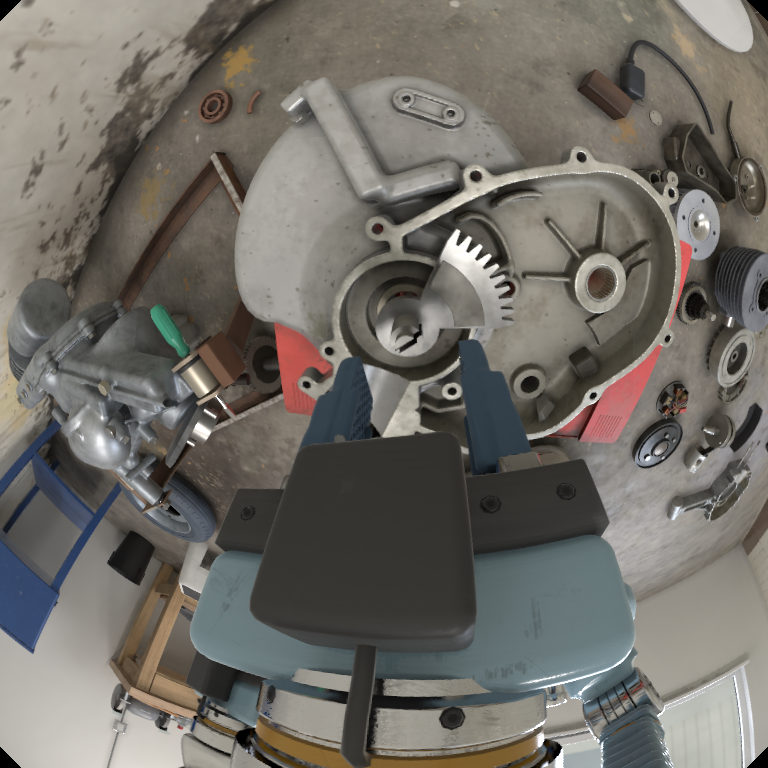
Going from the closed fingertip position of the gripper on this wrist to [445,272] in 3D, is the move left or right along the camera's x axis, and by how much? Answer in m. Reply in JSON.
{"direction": "right", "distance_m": 0.023}

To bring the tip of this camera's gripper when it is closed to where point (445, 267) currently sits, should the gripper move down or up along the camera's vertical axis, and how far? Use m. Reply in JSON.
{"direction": "up", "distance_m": 0.064}

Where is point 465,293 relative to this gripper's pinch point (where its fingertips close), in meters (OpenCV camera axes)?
(0.036, -0.050, 0.030)

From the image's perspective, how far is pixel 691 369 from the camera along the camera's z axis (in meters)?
0.462

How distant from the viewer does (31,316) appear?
9.36 inches

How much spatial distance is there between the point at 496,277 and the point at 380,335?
8.5 centimetres

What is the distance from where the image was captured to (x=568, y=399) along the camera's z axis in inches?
9.75

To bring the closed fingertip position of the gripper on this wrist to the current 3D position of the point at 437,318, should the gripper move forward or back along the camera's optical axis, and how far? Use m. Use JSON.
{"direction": "forward", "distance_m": 0.043}

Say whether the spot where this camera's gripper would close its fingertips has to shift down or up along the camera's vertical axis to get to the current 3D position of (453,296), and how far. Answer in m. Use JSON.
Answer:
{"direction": "up", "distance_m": 0.048}

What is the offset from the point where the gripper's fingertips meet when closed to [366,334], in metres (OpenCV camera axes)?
(-0.028, -0.032, 0.083)

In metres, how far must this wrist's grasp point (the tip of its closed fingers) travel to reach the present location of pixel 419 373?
0.088

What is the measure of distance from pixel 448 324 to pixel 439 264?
4.0 centimetres

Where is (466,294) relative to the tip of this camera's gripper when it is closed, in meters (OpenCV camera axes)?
(0.037, -0.050, 0.030)

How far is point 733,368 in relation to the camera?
1.314 ft

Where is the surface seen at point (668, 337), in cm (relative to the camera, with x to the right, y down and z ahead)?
(23.7, -3.9, 18.9)

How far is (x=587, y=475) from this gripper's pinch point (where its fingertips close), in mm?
105

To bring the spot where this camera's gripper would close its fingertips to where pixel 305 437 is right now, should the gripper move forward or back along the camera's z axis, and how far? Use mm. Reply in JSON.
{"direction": "back", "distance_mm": 46}

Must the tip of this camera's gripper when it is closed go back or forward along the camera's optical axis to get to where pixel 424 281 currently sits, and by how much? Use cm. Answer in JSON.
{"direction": "forward", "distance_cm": 6.5}

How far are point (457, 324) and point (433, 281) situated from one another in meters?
0.033

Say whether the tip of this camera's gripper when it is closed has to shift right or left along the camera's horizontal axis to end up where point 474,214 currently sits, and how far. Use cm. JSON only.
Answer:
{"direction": "right", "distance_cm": 4.4}
